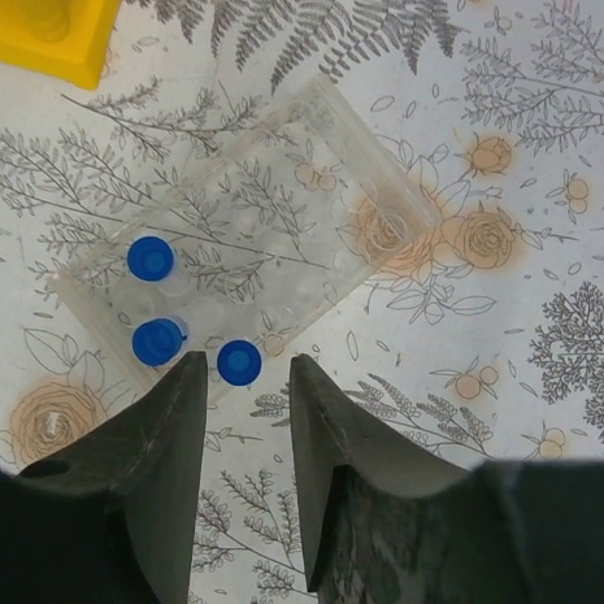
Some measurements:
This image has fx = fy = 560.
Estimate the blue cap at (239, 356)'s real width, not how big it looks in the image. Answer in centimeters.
1.2 cm, roughly.
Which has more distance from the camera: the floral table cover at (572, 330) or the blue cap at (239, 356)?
The floral table cover, by depth.
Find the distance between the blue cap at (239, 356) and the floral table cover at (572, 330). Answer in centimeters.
18.2 cm or so.
